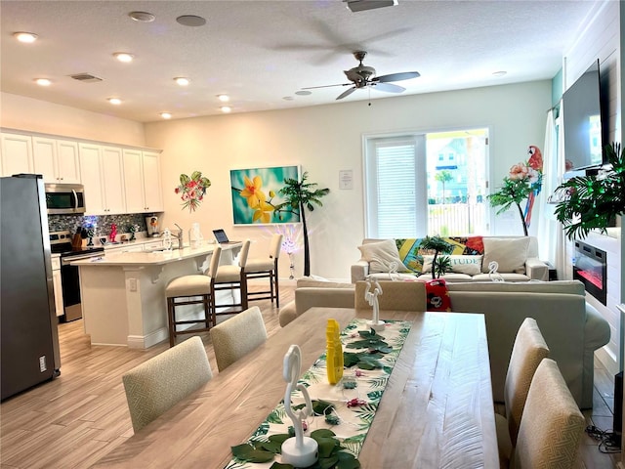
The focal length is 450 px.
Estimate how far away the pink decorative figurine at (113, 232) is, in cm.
702.0
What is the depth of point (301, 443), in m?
1.12
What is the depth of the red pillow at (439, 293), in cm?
293.4
